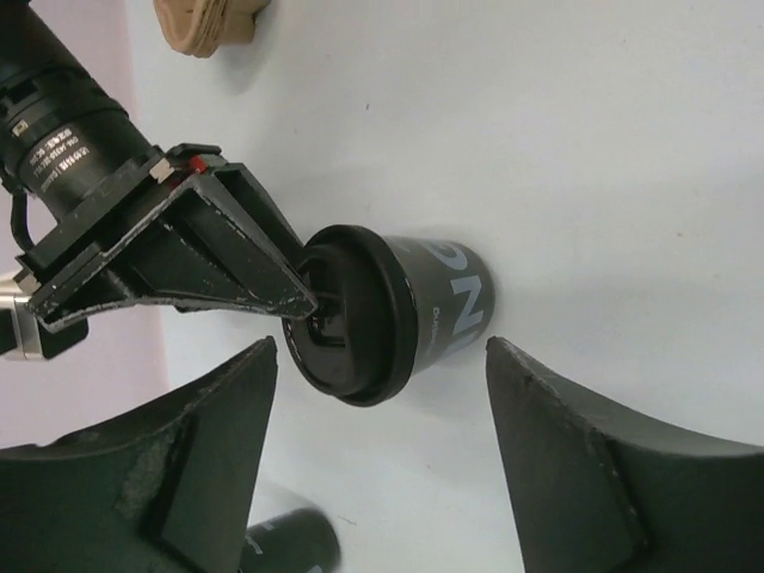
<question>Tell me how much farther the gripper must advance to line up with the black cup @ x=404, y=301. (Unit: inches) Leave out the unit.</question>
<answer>1.5</answer>
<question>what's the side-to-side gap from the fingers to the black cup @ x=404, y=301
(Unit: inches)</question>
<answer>right 0.4</answer>
